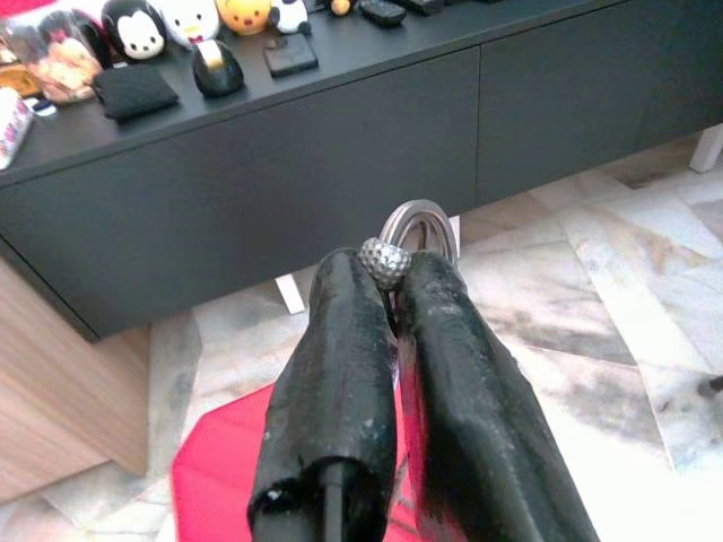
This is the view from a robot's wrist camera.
Tell me how far into the scene the knurled silver ball at <385, 262> sits, measured from the camera. Answer in centimetres. No need to be exact. Write numbers in words.
Nine centimetres.
How far does the camera sit from point <29, 146> (centimetres)? No need to be exact. Write numbers in words.
Sixty-six centimetres.
What's the distance to point <613, 224> from the camera position (centimetres)? No need to be exact. Write numbers in words.
One hundred fifteen centimetres.
Report the depth value at point <463, 87>. Answer in centimetres. No need to be exact. Write numbers in words.
Seventy-four centimetres.
distance camera point <277, 90>
Answer in centimetres. No need to be exact. Write numbers in words.
Sixty-five centimetres.
quick q: point <28, 290> under 130 centimetres from the cam? (yes/no)
Yes.
How far back from the lens is point <154, 141> (centimetres)? No need to be exact. Write numbers in words.
Sixty-four centimetres.
Depth estimate for point <599, 339>, please. Answer in centimetres. No need to be exact. Write numbers in words.
Ninety-three centimetres.
